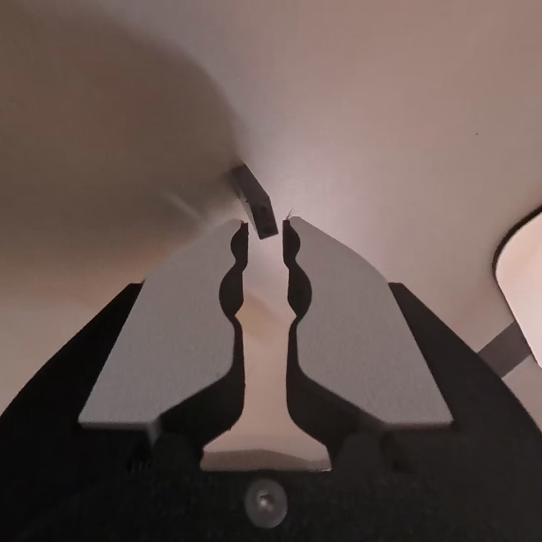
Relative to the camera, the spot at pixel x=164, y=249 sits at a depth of 0.18 metres.
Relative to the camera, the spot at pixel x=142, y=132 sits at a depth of 0.15 metres.
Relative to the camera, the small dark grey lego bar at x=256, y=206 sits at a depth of 0.14 metres.
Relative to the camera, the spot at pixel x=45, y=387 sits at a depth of 0.07 metres.
